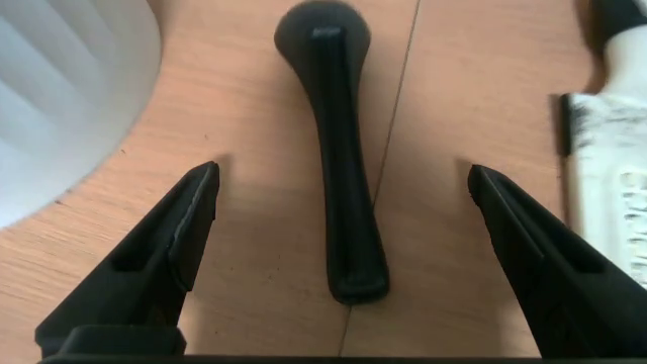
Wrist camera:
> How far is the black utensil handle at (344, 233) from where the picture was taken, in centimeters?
approx. 12.3 cm
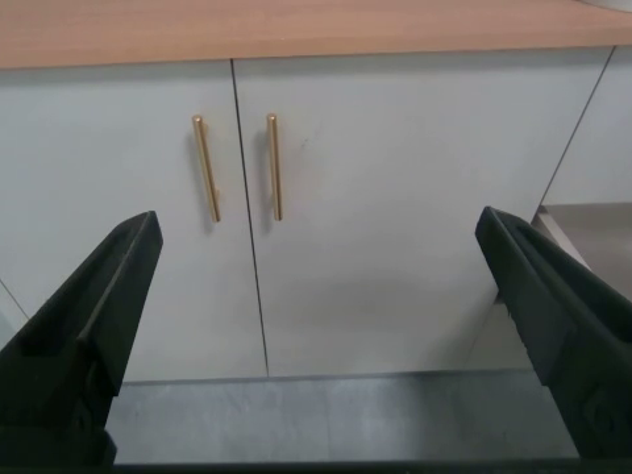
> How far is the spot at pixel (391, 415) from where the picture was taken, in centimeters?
approx. 85.5 cm
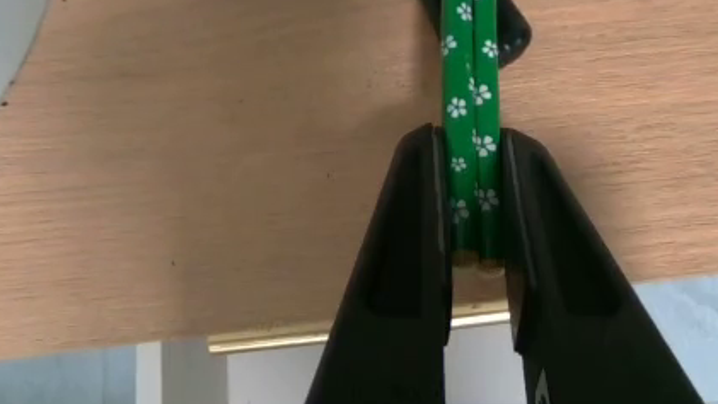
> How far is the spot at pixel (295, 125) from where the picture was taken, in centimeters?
approx. 15.9 cm
